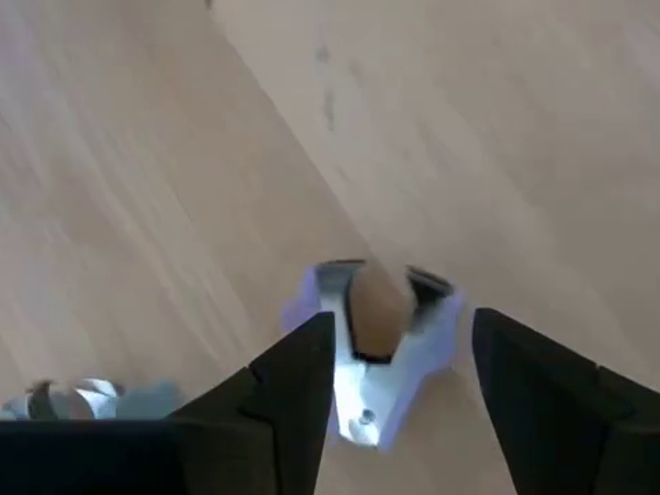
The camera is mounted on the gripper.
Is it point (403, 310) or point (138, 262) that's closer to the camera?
Point (403, 310).

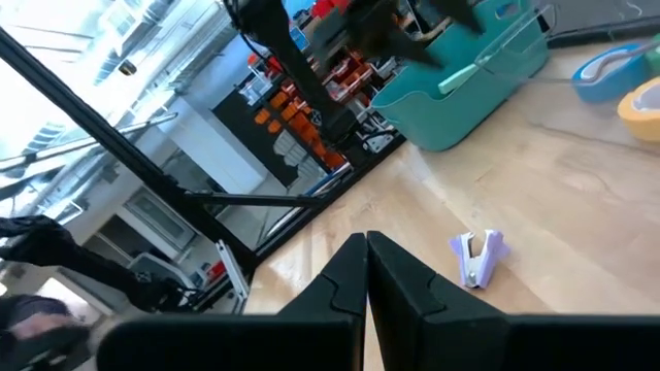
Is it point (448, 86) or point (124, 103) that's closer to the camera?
Point (448, 86).

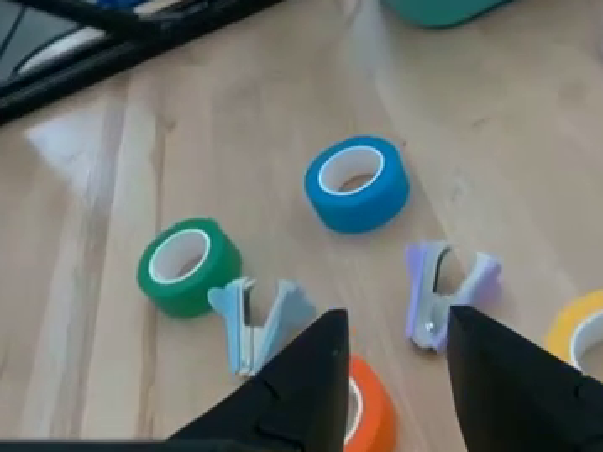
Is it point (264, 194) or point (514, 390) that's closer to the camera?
Point (514, 390).

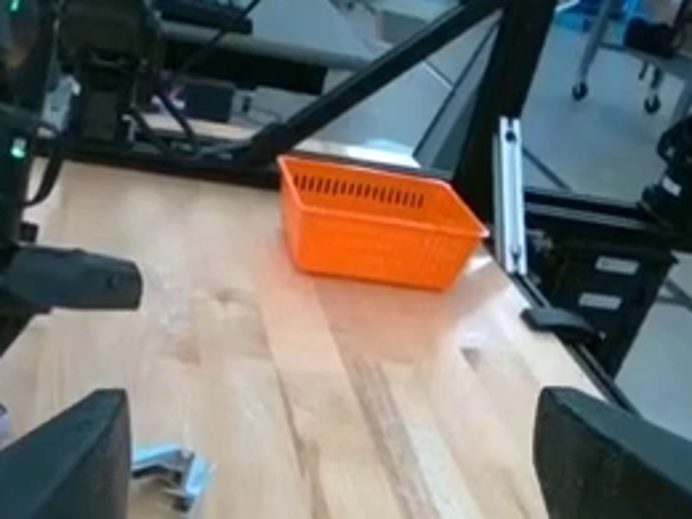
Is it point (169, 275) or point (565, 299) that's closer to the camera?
Point (169, 275).

